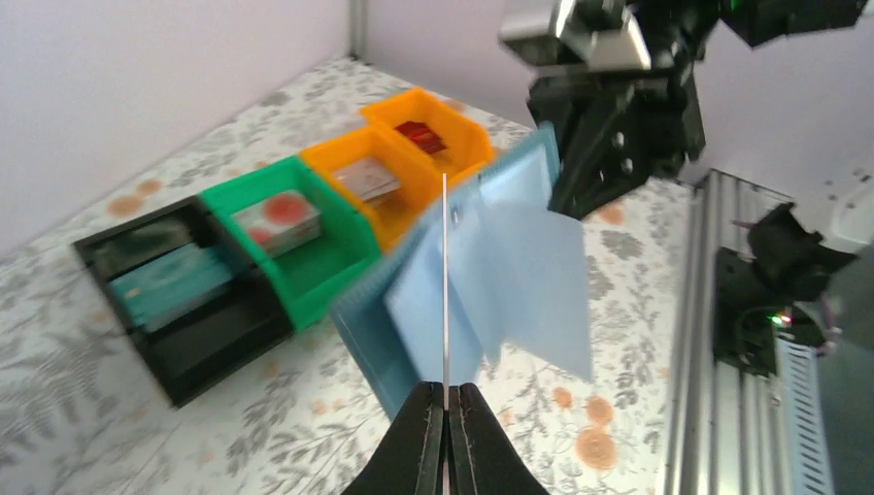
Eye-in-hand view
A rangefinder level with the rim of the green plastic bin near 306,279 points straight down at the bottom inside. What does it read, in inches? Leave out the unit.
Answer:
3.0
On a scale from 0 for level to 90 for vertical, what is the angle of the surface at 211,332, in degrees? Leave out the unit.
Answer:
0
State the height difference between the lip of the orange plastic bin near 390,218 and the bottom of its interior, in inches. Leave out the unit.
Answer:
3.0
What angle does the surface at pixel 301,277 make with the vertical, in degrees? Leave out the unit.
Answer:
89
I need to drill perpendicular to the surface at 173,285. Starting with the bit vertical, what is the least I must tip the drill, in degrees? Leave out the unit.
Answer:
4
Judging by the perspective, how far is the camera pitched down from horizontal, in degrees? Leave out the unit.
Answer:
48
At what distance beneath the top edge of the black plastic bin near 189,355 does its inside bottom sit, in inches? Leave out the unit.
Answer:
3.1
